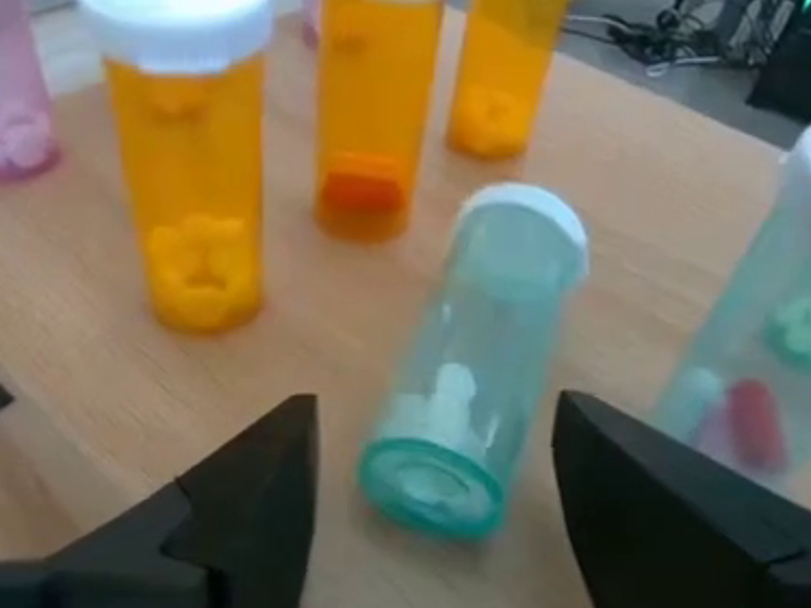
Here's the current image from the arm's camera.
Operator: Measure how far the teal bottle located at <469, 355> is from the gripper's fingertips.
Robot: Close to 12 millimeters.
